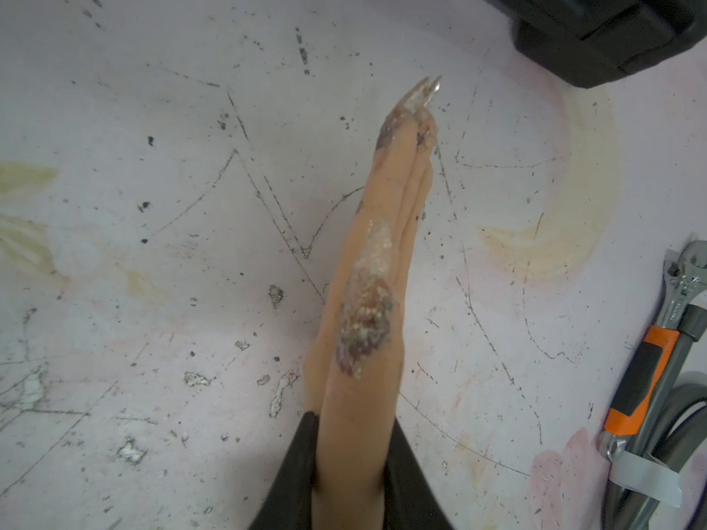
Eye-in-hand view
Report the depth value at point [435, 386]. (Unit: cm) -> about 19.2 cm
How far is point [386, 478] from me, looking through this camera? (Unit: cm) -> about 7.2 cm
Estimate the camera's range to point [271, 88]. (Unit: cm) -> about 13.6 cm
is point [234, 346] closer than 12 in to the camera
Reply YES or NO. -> YES
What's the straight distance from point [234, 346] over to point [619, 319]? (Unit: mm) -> about 307 mm
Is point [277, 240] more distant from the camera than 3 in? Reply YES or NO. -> YES
